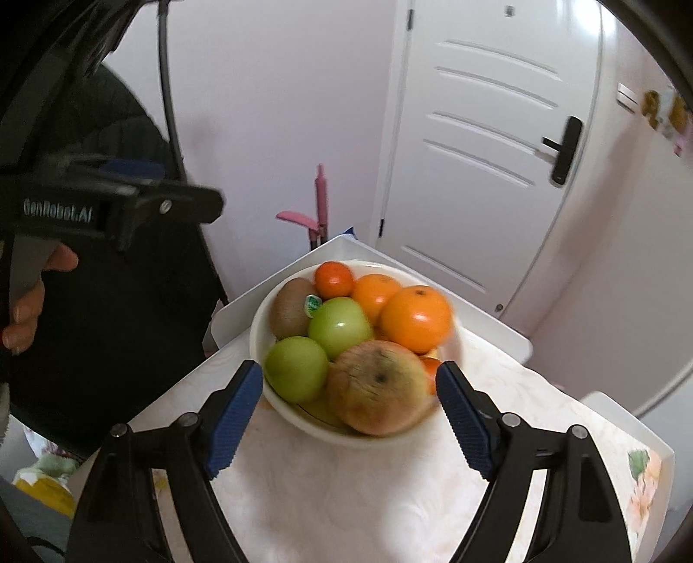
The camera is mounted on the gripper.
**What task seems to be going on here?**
Handling fruit with a gripper

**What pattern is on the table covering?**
A floral print

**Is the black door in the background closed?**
The door is white rather than black, and it looks closed.

**I want to know how far the bowl at (x=277, y=406) is from the camera. (Unit: m)**
0.173 meters

